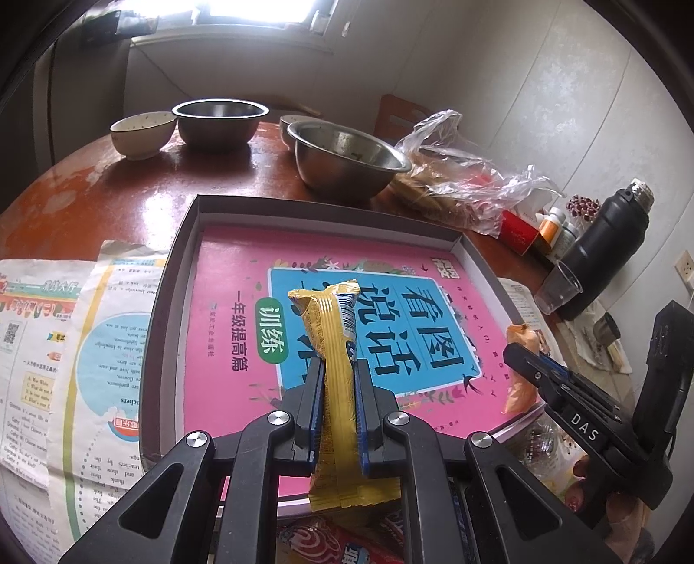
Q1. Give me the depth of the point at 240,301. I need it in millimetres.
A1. 179 millimetres

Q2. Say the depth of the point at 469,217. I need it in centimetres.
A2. 39.9 centimetres

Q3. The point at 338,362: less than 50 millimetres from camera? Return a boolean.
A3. false

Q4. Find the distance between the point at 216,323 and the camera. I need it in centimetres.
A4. 16.1 centimetres

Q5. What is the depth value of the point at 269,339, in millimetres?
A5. 168 millimetres

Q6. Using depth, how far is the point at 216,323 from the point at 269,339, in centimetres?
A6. 3.7 centimetres

